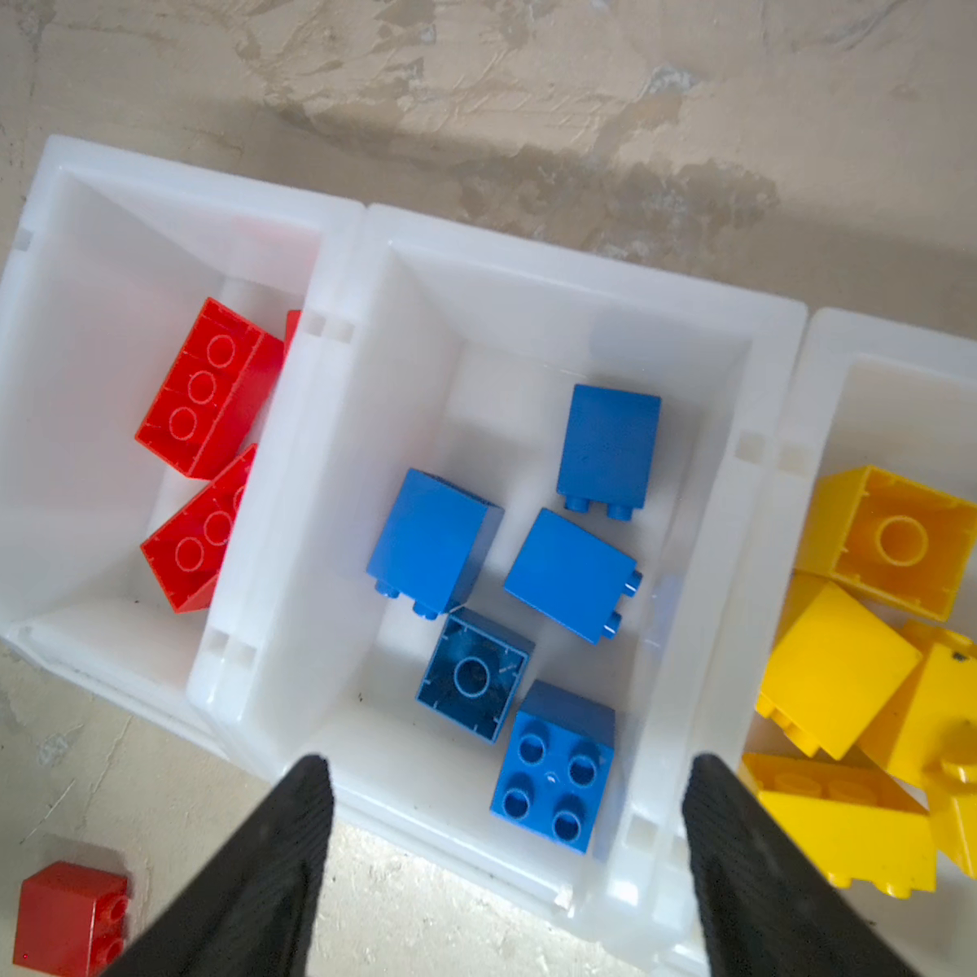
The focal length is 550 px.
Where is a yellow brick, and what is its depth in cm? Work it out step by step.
Location: (889, 534)
Edges: (866, 596), (907, 480)
Size in pixels = √((907 − 866)² + (596 − 480)²) = 123 px
Actual size ≈ 3.3 cm
Depth = focal length × actual size / size in pixels = 550 × 3.3 / 123 = 14.8 cm
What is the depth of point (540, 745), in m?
0.172
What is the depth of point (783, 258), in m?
0.210
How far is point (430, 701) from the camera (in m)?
0.199
